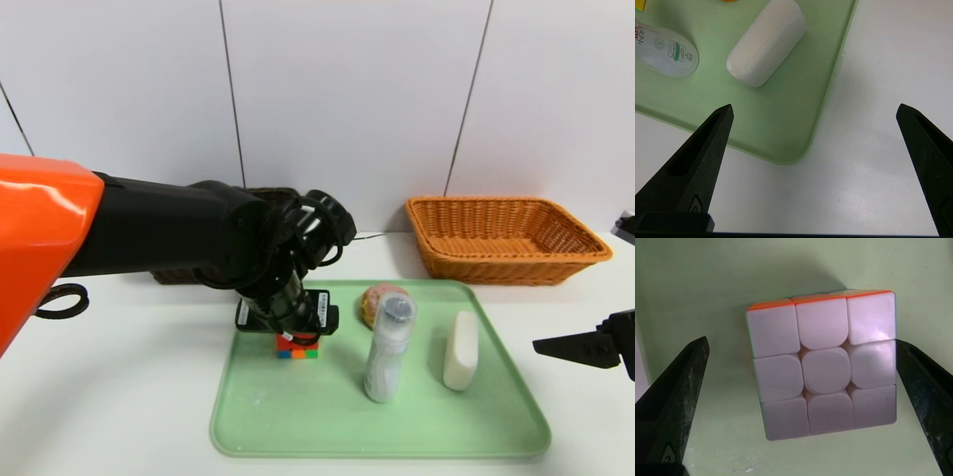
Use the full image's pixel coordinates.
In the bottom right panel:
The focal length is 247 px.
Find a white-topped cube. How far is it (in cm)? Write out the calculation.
Pixel: (822, 367)
Endpoints: (803, 374), (850, 368)
Size in the image = √((850 − 803)² + (374 − 368)²) = 47 px
Real size ≈ 1.9 cm
Distance from the camera = focal length × real size / size in the image = 247 × 1.9 / 47 = 10.0 cm
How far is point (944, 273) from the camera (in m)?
0.14
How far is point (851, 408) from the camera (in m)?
0.10
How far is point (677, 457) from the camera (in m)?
0.08
